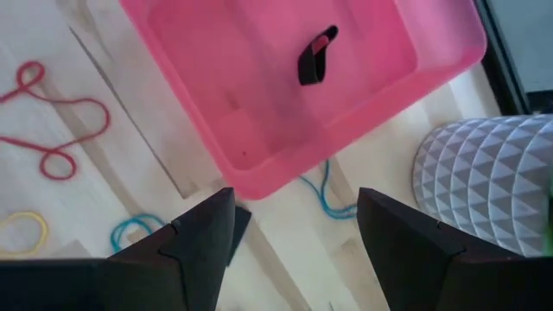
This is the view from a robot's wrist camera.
the pink bin seen at (275, 123) lateral position vs fingertips (centimetres; use signs: + is left) = 1
end effector to the pink bin seen at (275, 123) axial (centimetres) = 17
